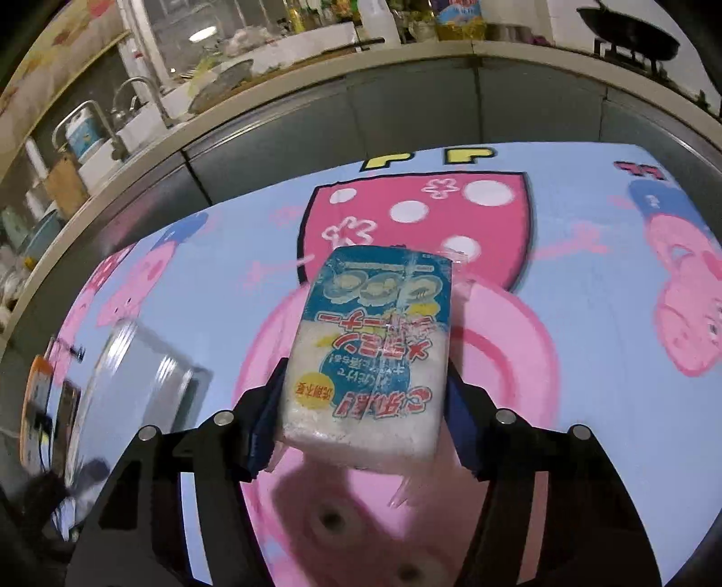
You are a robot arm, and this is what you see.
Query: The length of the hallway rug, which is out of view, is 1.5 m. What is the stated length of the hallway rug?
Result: It is 1.5 m.
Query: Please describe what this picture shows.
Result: A black two-fingered gripper is positioned around a plastic-wrapped packet with Japanese text, above a surface decorated with pink cartoon pigs in what appears to be a kitchen.
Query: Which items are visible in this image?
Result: Visible items include a wrapped packet, black gripper fingers, a clear-looking rectangular container, a faucet, bottles and a black pan.
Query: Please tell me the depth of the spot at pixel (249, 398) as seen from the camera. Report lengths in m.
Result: About 0.087 m
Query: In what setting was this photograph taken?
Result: It was taken in a kitchen, with a counter, a sink and a stove in the background.
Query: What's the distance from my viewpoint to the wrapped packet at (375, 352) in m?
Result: About 0.102 m
